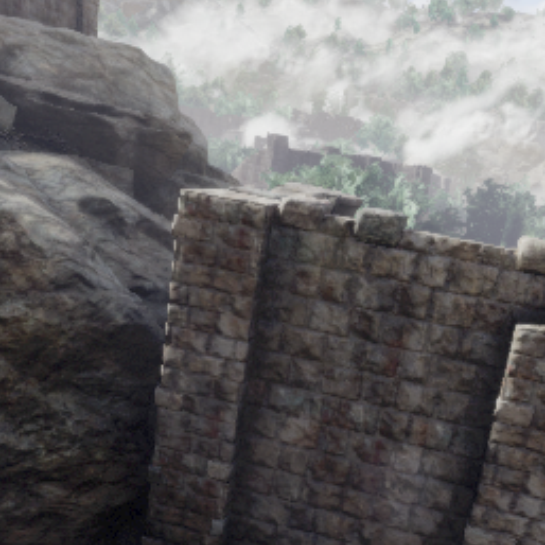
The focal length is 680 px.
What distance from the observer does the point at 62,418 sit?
36.8 feet

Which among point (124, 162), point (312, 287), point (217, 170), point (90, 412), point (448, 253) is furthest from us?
point (217, 170)

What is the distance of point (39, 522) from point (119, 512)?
126cm

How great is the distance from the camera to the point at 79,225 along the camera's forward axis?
46.8ft

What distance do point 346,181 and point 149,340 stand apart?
33263 millimetres

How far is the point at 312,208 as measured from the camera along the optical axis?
9.83m

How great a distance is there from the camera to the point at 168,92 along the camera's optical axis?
24926 millimetres

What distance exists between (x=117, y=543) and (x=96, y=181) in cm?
808

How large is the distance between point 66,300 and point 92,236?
324 cm

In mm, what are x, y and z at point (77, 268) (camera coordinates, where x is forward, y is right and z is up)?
(11431, -3044, -20)

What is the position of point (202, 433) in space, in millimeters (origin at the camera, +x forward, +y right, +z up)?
(10513, -1045, -2551)

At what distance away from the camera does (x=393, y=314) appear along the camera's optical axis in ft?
31.8

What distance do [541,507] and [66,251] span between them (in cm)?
831

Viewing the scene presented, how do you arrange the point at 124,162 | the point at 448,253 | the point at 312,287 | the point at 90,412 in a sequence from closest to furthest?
the point at 448,253, the point at 312,287, the point at 90,412, the point at 124,162

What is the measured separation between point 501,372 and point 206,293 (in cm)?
444

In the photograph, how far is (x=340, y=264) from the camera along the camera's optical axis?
9864 mm

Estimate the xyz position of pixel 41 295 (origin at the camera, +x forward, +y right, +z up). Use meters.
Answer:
(11.05, -3.49, -0.45)

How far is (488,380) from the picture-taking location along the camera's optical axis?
9.37 m

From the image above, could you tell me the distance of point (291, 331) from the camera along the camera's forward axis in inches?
402

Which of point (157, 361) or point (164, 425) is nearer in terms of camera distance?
point (164, 425)

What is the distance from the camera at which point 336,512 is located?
10332 millimetres

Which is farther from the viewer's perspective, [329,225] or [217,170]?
[217,170]

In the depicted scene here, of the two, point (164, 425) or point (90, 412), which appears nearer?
point (164, 425)
